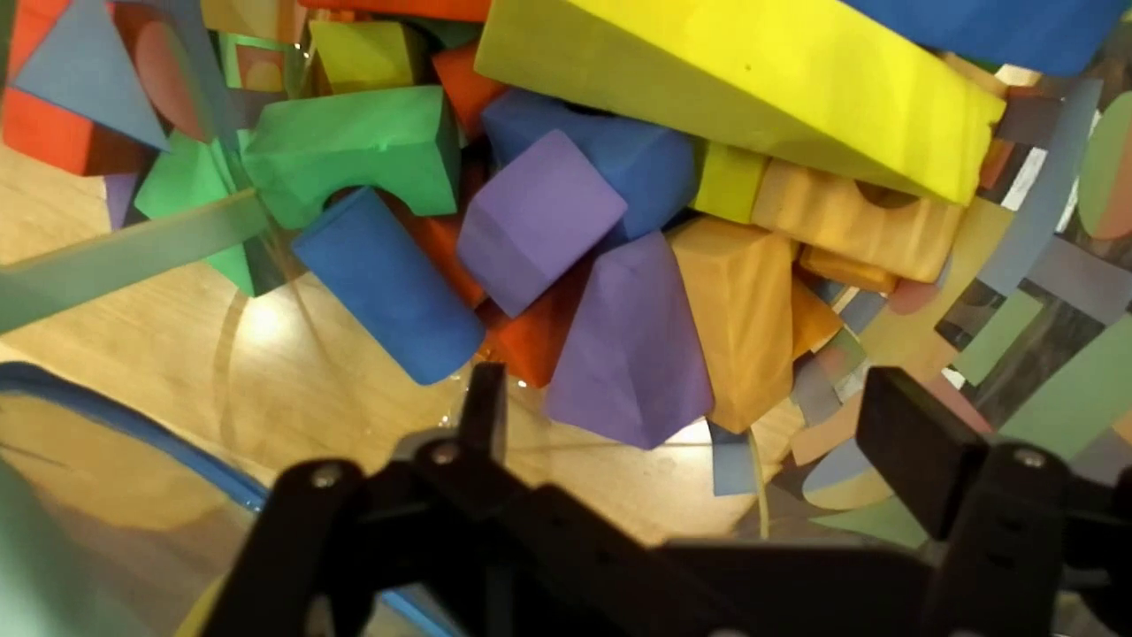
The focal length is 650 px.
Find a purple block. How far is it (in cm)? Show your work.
Pixel: (631, 386)
Edges: (615, 440), (678, 268)
Apparent span = √((678 − 615)² + (440 − 268)²) = 183 px
Physical span ≈ 7.4 cm
Distance from the camera = focal length × physical span / apparent span = 650 × 7.4 / 183 = 26.3 cm
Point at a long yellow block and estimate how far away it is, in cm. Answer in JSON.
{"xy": [732, 257], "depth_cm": 23.3}
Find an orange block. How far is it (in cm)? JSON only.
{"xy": [473, 89], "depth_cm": 26.4}
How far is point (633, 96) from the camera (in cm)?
20.2
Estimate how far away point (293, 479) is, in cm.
10.3
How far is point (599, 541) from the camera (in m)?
0.085
